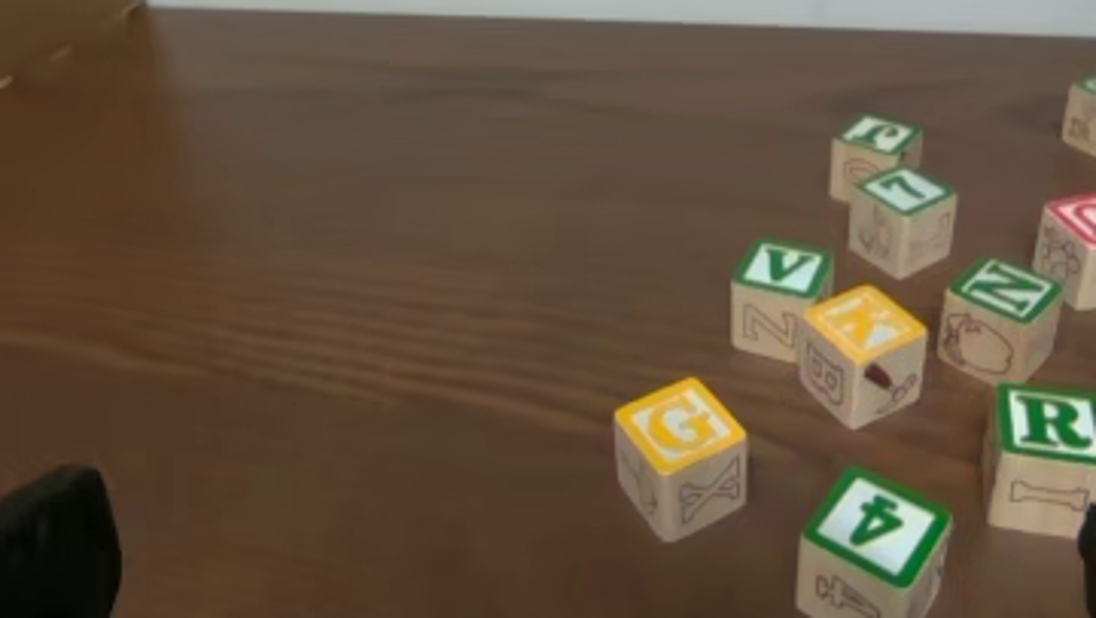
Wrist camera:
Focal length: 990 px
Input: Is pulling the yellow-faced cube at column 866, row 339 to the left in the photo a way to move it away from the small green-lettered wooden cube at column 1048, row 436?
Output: yes
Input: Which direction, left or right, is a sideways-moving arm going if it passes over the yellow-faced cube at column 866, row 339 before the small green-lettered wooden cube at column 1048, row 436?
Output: right
